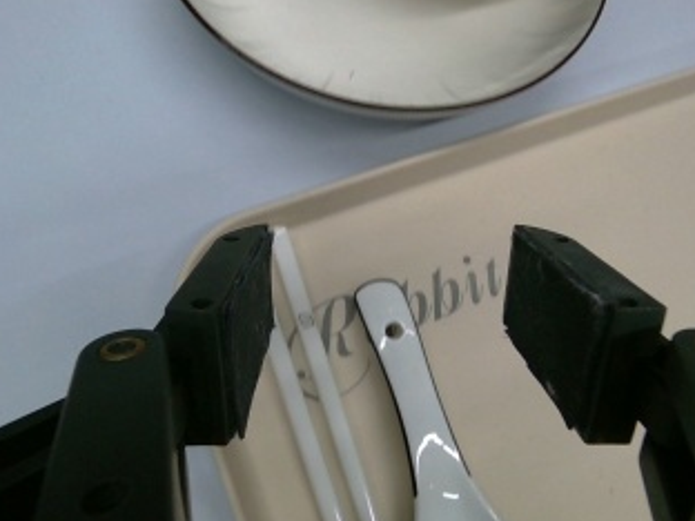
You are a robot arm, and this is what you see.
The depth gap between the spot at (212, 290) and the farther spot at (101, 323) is 0.08 m.
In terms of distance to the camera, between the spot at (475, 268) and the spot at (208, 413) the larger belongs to the spot at (475, 268).
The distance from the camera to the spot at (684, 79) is 0.20 m.
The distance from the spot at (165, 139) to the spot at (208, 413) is 0.14 m.
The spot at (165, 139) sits 0.18 m from the camera.
